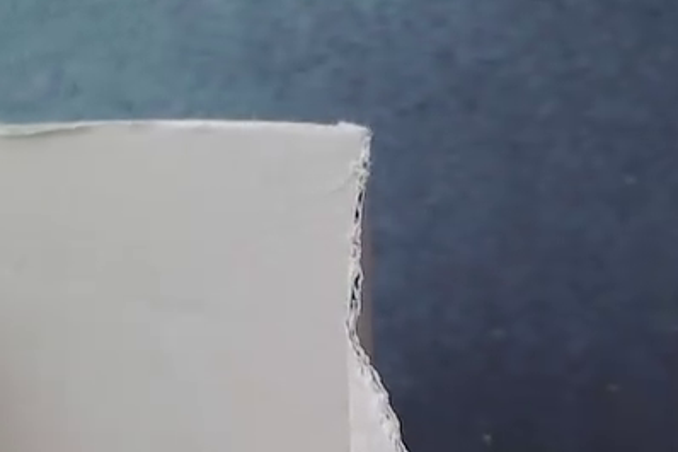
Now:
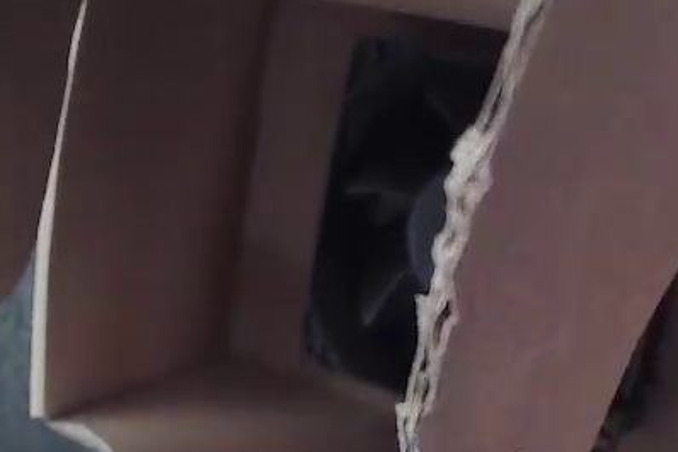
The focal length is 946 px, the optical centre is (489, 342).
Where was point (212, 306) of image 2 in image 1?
out of view
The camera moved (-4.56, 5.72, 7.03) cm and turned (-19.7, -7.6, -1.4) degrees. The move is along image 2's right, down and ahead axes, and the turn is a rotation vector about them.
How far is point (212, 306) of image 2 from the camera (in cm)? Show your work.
Same point in image 1: out of view, so can't triangulate
Depth by eye ~ 29.2 cm
